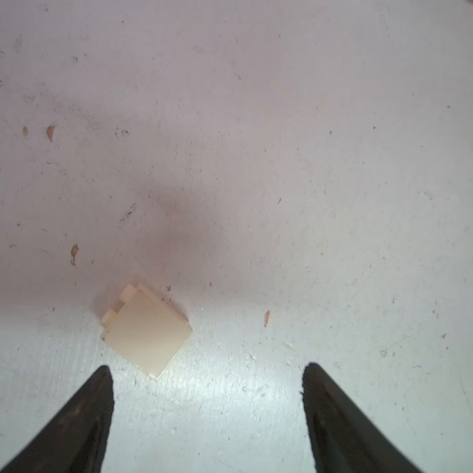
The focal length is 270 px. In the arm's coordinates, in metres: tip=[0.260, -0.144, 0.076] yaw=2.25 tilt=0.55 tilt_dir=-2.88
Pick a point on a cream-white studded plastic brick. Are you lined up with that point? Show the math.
Cream-white studded plastic brick: pixel (145, 332)
Going straight down, the gripper lands at: (178, 328)
Error right in the picture ~ -0.019 m
Error up in the picture ~ 0.001 m
Picture right, in the arm's axes = (cos(yaw), sin(yaw)) = (cos(2.25), sin(2.25)) = (-0.628, 0.778)
Picture up, in the arm's axes = (-sin(yaw), cos(yaw)) = (-0.778, -0.628)
Move = error right * picture right + error up * picture up = -0.019 * (-0.628, 0.778) + 0.001 * (-0.778, -0.628) = (0.011, -0.015) m
Target = tip + move = (0.260, -0.144) + (0.011, -0.015) = (0.271, -0.159) m
Length of the move = sqrt(0.011**2 + (-0.015)**2) = 0.019 m
Lined up (within 0.02 m)? 0.019 < 0.02, so yes
